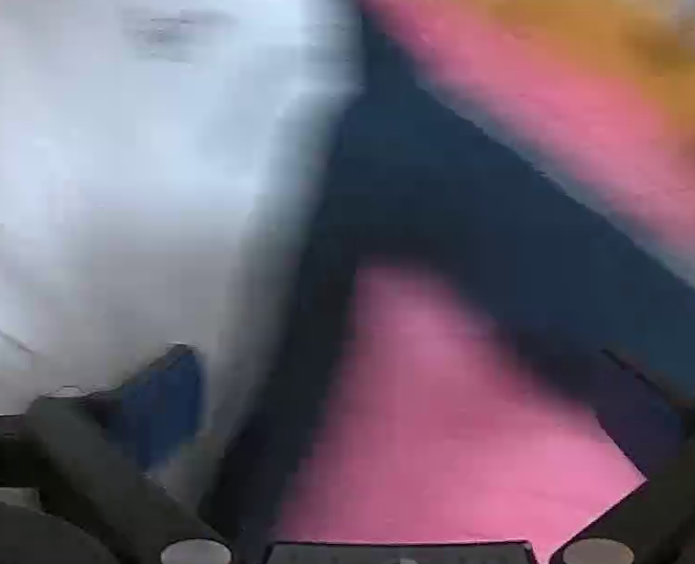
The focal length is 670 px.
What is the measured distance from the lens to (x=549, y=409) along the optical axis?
228 mm

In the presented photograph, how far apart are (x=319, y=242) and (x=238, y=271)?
0.03m

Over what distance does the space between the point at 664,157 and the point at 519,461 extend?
1.098 ft

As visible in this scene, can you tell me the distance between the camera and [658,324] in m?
0.27

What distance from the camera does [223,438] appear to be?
0.16 meters

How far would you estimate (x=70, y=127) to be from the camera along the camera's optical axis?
0.695ft

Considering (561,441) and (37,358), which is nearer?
(37,358)

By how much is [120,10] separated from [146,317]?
165 millimetres

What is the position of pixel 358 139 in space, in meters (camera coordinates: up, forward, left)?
(0.055, 0.268, -0.004)

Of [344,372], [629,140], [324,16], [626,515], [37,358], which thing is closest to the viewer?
[626,515]

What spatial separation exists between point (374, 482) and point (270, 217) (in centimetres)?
8.9

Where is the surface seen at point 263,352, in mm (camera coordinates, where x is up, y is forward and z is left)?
(-19, 184, 22)

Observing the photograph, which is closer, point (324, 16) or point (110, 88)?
point (110, 88)

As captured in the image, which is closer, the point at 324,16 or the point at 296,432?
the point at 296,432

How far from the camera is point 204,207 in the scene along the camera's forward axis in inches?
8.31

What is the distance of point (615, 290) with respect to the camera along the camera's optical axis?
0.28 m

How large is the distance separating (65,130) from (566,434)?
0.19 metres

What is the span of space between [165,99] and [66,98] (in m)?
0.04

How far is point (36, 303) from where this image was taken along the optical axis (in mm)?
162

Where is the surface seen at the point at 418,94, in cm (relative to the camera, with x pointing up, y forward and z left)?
(8.8, 31.9, -3.3)

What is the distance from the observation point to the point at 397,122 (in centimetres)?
29.1

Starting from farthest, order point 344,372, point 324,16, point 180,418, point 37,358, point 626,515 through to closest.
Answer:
point 324,16
point 344,372
point 37,358
point 180,418
point 626,515

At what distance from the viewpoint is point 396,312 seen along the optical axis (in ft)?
0.72
